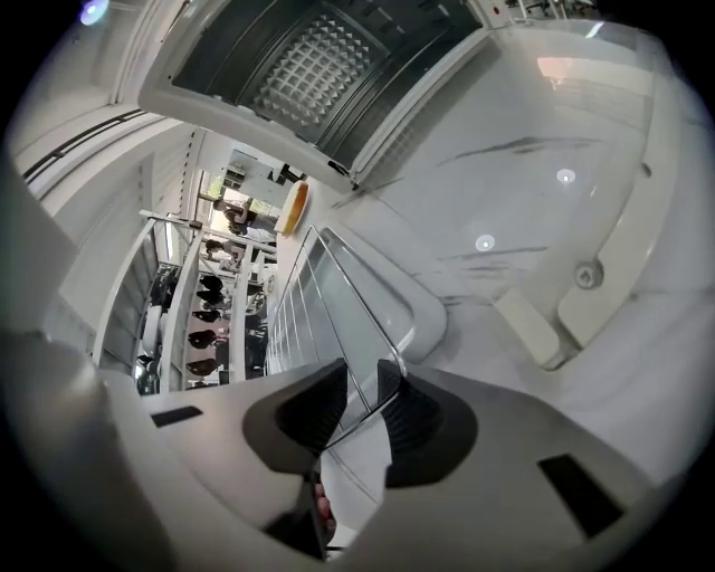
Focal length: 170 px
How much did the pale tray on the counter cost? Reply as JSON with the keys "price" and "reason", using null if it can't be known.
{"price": null, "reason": "The photo doesn't show what the tray cost."}
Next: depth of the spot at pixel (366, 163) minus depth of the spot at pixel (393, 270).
About 3.5 centimeters
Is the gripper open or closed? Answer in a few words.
Partly open
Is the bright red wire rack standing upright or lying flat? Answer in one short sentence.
The wire rack isn't bright red; it is silver, and it is tilted up.
